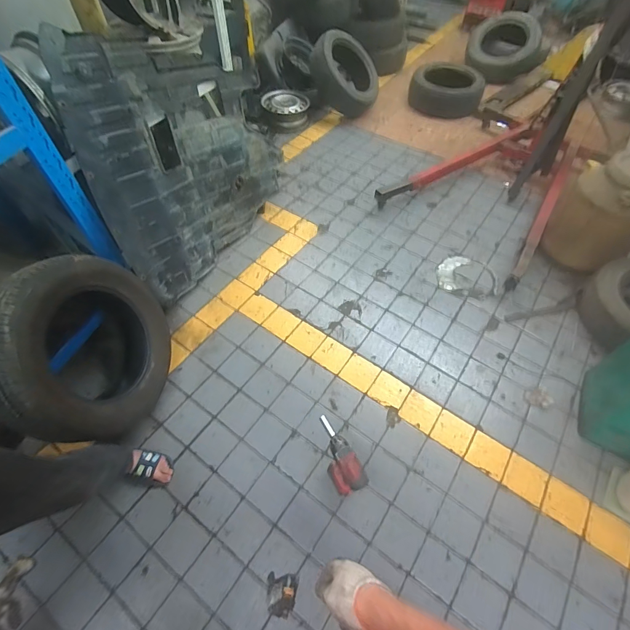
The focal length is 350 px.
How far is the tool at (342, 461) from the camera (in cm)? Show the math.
Edges: (321, 415), (357, 491)
Real span across the line of sight ~ 30.1 cm
Span in the image = sqrt((357 - 321)**2 + (491 - 415)**2) = 84 px
Distance = focal length * real span / span in the image = 350 * 30.1 / 84 = 125.4 cm
